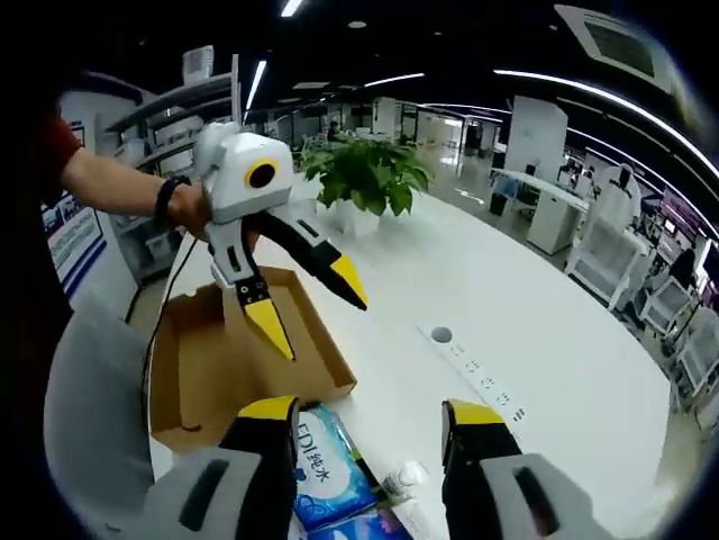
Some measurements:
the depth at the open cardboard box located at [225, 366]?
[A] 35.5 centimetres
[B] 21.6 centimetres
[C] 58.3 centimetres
[A] 35.5 centimetres
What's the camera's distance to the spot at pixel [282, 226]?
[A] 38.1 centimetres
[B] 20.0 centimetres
[B] 20.0 centimetres
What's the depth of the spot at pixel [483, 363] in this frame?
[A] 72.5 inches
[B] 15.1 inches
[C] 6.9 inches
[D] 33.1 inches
[B] 15.1 inches
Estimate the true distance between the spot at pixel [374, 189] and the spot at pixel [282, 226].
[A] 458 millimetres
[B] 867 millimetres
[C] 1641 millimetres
[A] 458 millimetres
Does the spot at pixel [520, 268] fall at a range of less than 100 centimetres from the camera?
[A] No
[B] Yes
[B] Yes
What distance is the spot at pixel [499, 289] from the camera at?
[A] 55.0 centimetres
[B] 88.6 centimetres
[A] 55.0 centimetres
